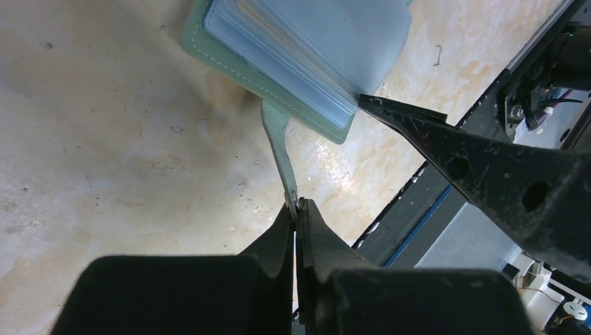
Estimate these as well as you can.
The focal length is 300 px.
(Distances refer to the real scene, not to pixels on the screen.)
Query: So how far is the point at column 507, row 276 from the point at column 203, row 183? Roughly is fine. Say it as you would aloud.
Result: Seventy-two centimetres.
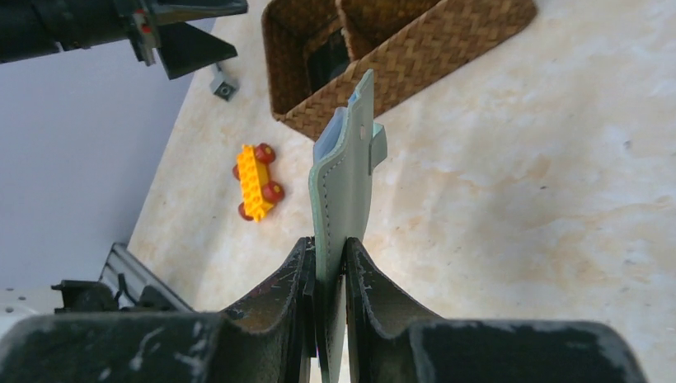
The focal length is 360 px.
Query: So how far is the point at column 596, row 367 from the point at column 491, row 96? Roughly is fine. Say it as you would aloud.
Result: Thirty-three centimetres.
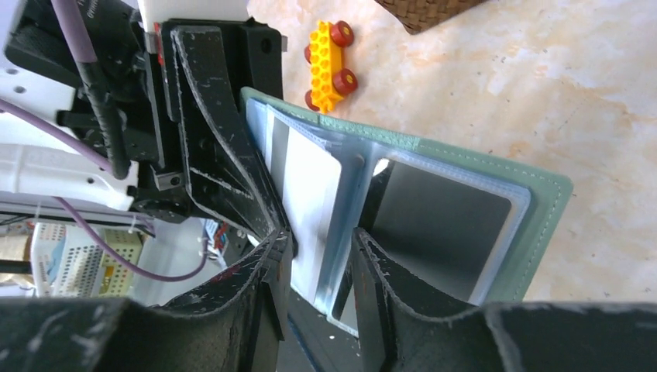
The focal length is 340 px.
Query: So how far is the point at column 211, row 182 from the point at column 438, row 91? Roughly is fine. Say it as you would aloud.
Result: Twenty-one centimetres.
